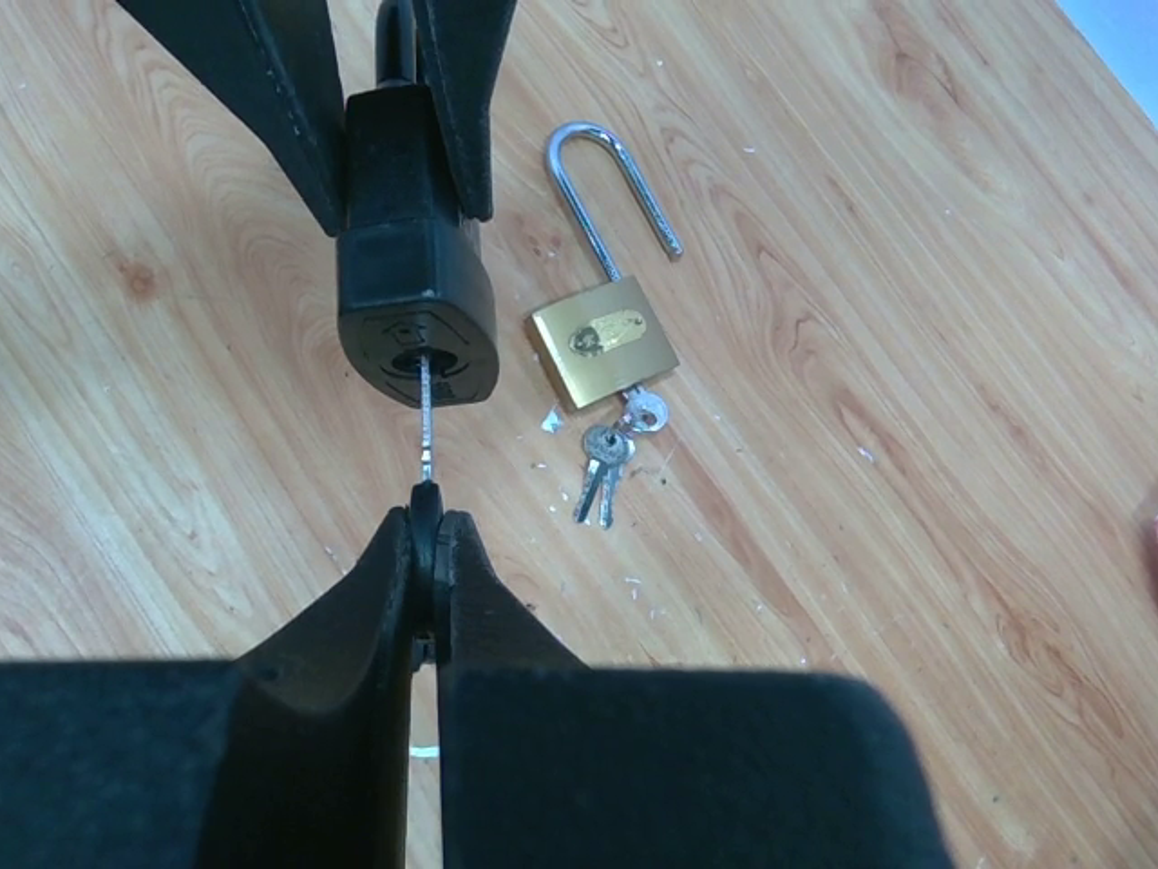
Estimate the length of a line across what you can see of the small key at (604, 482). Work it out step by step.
Actual size ≈ 4.1 cm
Opposite edges: (600, 521), (610, 426)
Size in the image = sqrt((610 - 600)^2 + (521 - 426)^2) = 96 px
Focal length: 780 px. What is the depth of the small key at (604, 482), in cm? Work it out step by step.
Depth = focal length * actual size / size in the image = 780 * 4.1 / 96 = 33.3 cm
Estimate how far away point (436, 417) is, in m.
0.317
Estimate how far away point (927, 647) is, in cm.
35.1
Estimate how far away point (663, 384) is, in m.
0.350
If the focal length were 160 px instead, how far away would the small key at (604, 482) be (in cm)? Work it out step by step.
Depth = focal length * actual size / size in the image = 160 * 4.1 / 96 = 6.8 cm
